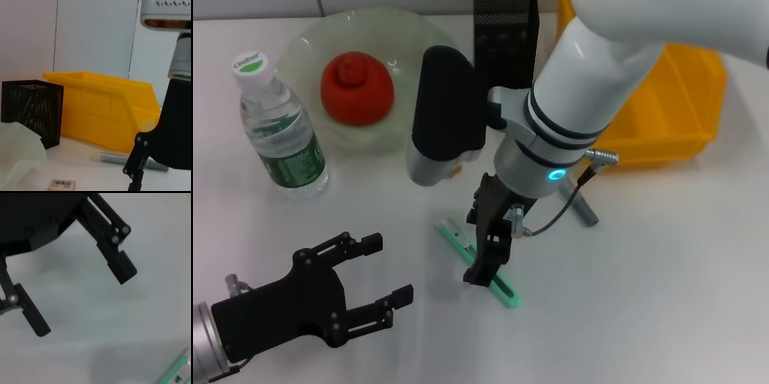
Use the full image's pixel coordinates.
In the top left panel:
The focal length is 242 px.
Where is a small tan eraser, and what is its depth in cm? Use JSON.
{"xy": [61, 183], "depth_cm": 30.6}
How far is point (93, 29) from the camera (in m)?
0.71
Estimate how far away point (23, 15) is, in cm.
50.6
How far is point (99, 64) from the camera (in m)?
0.77
